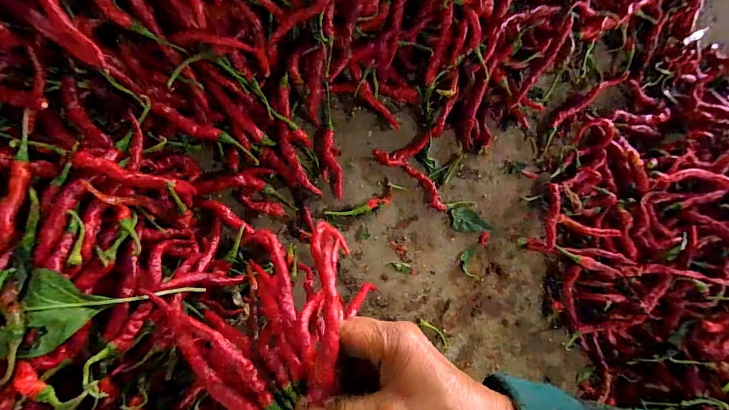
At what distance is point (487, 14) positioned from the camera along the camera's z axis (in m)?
0.380

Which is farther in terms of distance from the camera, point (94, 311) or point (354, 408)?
point (94, 311)

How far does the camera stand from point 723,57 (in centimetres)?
51.5

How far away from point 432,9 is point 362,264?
295 mm

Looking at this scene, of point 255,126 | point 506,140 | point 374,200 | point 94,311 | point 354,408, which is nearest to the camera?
point 354,408

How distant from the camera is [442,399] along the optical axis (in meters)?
0.201

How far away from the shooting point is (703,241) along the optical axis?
0.426m

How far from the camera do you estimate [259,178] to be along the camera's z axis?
38.2 centimetres

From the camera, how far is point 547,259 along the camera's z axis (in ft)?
1.479

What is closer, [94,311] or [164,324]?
[94,311]

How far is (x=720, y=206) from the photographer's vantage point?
1.444 feet

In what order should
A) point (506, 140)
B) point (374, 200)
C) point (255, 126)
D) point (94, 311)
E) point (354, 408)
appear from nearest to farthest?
point (354, 408), point (94, 311), point (255, 126), point (374, 200), point (506, 140)

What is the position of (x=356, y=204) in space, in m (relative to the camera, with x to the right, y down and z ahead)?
(-0.009, 0.000, 0.416)

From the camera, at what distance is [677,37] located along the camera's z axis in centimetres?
47.2

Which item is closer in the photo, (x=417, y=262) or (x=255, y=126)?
(x=255, y=126)

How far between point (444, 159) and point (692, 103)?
0.366m

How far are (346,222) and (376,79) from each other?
0.556 feet

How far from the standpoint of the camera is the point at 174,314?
29.8cm

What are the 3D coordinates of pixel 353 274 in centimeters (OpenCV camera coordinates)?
(-1.3, 8.2, 41.0)

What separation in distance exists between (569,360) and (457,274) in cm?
18.9

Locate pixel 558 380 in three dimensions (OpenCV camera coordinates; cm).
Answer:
(25.2, 22.7, 45.0)

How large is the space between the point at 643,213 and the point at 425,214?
277mm

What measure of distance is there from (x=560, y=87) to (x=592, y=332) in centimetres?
32.8
